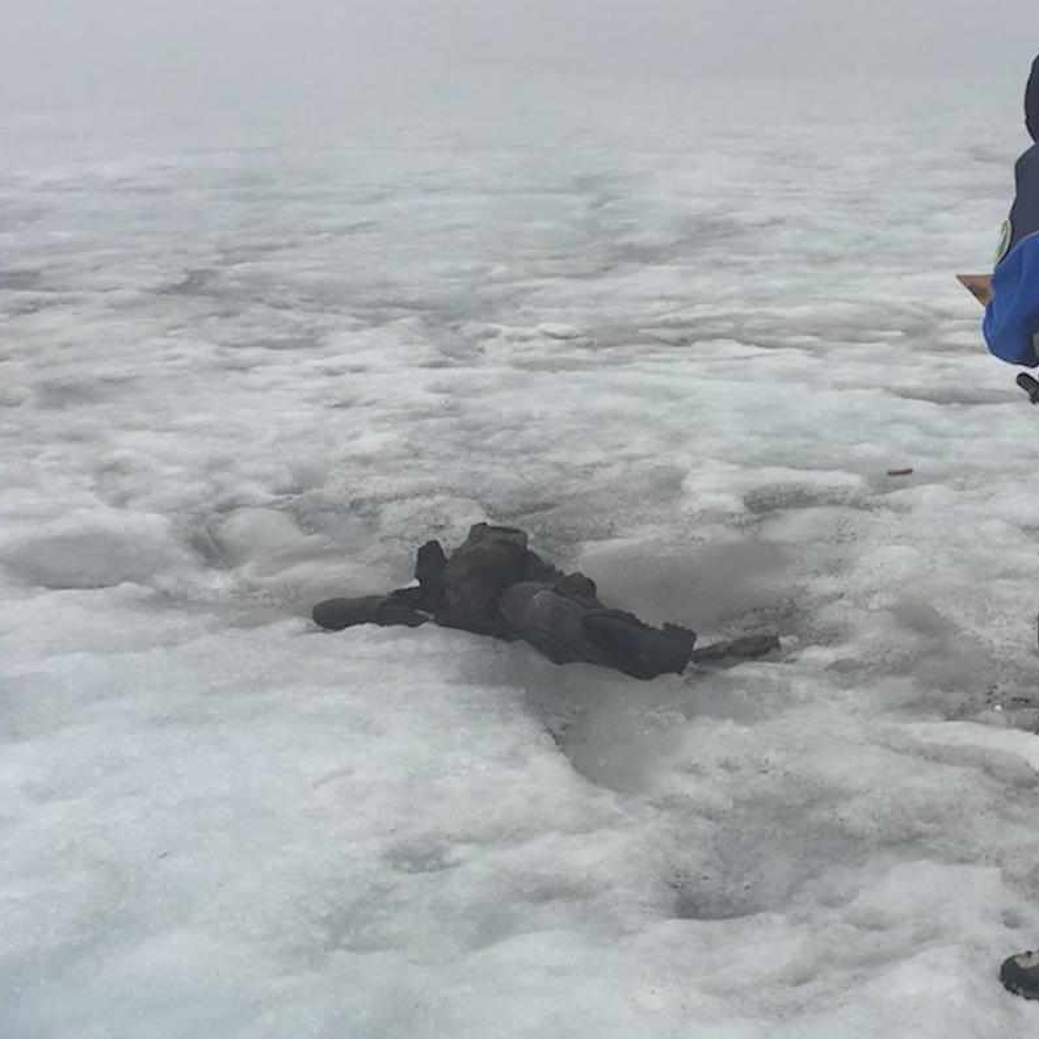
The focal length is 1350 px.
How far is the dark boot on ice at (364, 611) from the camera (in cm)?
446.5
